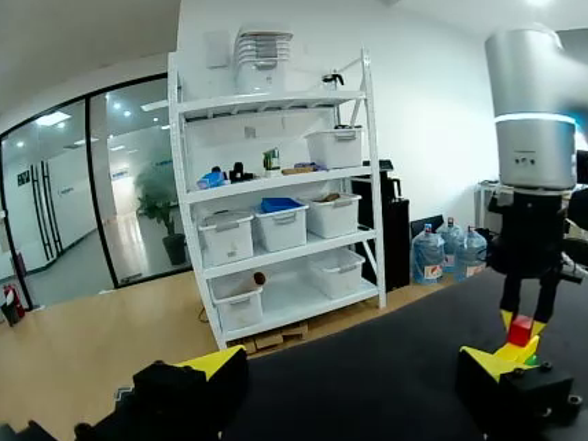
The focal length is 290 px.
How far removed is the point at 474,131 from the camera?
8.031 ft

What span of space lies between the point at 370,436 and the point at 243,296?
136.0 cm

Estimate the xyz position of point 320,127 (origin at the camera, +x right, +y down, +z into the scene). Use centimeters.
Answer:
(17.8, -69.2, 206.3)

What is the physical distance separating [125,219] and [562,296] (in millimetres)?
3580

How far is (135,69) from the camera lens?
249.8cm

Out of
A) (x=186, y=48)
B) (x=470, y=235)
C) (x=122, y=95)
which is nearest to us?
(x=186, y=48)

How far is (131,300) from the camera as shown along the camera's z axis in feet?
8.497

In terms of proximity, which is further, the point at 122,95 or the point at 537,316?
the point at 122,95

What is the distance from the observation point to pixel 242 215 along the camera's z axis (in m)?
1.646

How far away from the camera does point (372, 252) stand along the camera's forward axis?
1.985 meters

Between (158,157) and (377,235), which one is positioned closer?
(377,235)

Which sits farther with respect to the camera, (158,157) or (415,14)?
(158,157)

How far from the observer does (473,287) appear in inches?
23.68

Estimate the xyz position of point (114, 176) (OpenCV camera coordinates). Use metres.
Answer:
(-2.050, -0.524, 2.794)

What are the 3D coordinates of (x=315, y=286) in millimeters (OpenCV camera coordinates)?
(147, 470, 2031)

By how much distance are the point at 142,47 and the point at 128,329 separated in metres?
2.748

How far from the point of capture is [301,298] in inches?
74.03

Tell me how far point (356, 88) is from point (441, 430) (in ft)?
7.288

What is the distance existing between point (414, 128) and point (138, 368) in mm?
2827

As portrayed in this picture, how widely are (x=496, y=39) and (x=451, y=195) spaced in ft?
8.647

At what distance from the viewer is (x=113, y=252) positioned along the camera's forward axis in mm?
2934

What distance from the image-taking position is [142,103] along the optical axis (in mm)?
2705

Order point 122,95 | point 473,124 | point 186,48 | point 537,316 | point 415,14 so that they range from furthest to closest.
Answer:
1. point 122,95
2. point 473,124
3. point 415,14
4. point 186,48
5. point 537,316
